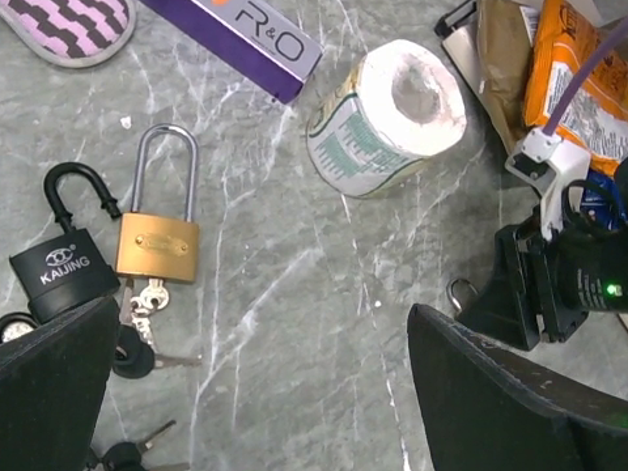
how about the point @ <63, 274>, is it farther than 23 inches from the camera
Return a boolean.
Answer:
False
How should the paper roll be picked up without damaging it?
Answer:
Grip it gently around its sides so the soft paper isn't crushed or torn.
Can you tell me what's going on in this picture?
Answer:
Two dark gripper fingers reach over a grey marble-patterned surface scattered with padlocks, keys, a paper roll, a purple box and some packets.
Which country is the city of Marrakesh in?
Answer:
Marrakesh is in Morocco.
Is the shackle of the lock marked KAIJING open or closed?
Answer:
It is open, with one end swung free of the body.
